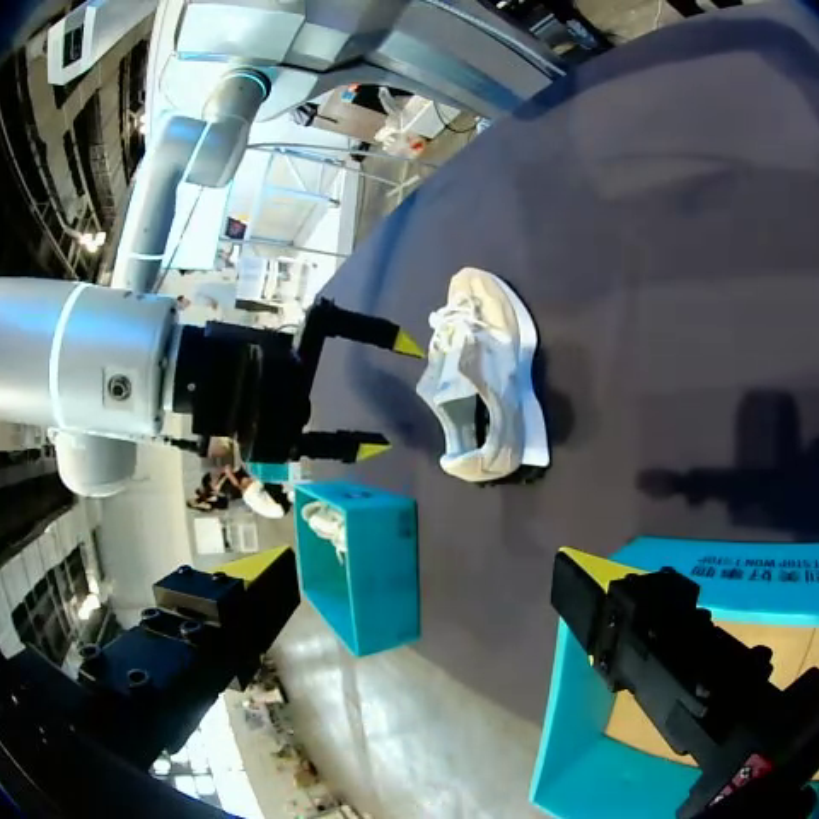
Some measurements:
> If a scanner read this picture from top to bottom, which of the shoebox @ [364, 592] or the shoe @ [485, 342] would get scanned last?
the shoebox
> Which has less clearance from the photo's bottom edge, the shoe or the shoebox?
the shoebox
